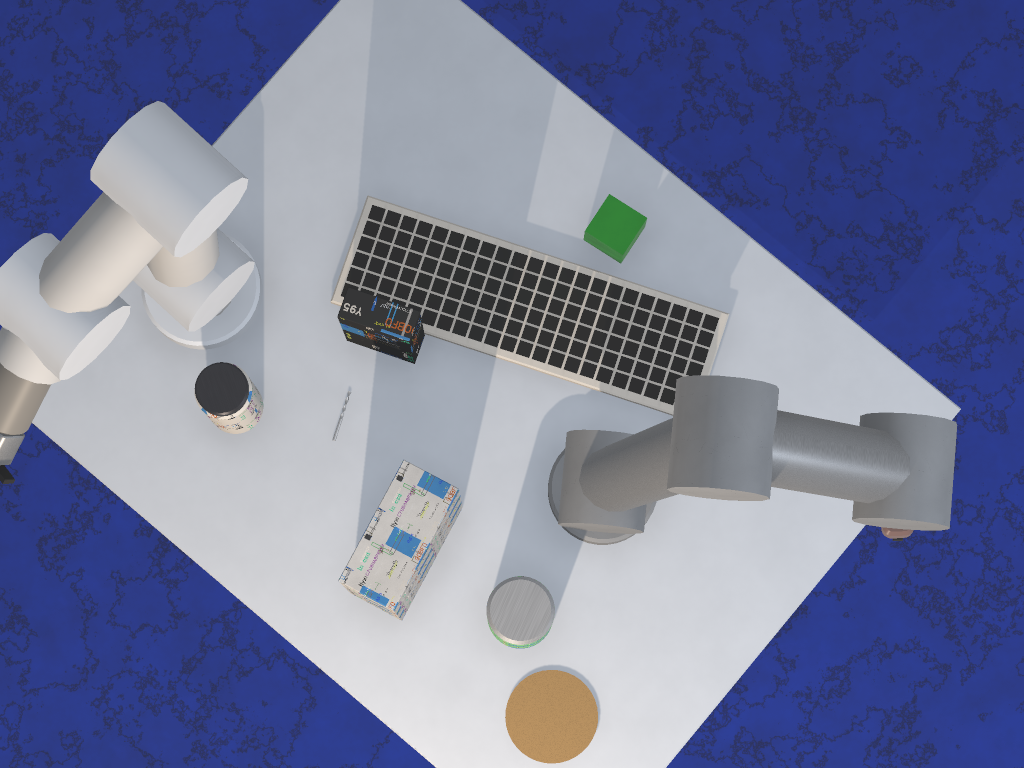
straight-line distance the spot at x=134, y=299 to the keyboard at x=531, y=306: 1.5 ft
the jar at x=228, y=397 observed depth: 8.9 ft
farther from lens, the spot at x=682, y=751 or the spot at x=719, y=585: the spot at x=682, y=751
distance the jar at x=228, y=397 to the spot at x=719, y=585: 1.9 ft
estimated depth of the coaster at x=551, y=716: 9.2 ft
